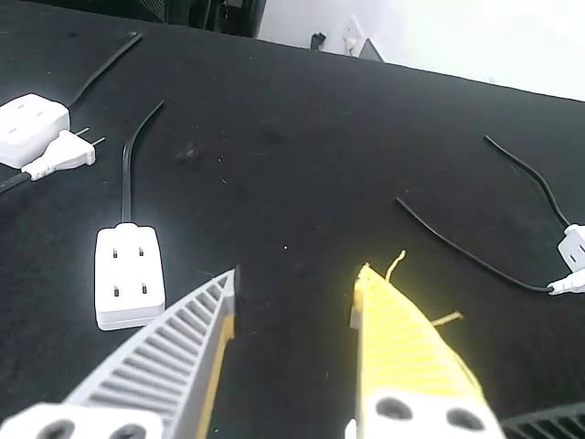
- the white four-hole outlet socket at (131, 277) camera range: 0.193 m
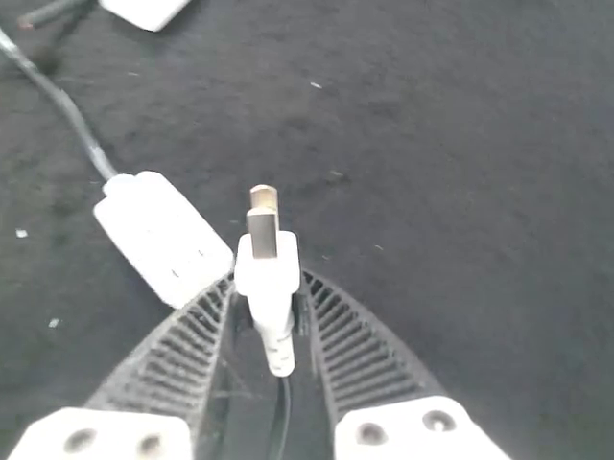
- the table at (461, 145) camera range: 0.205 m
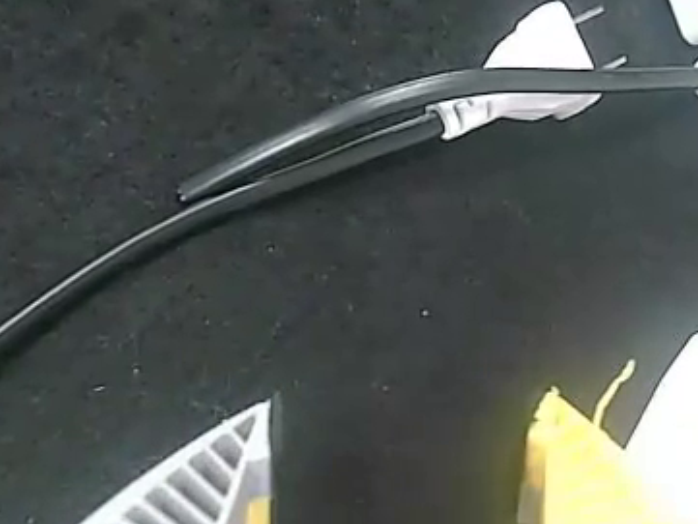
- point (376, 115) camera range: 0.166 m
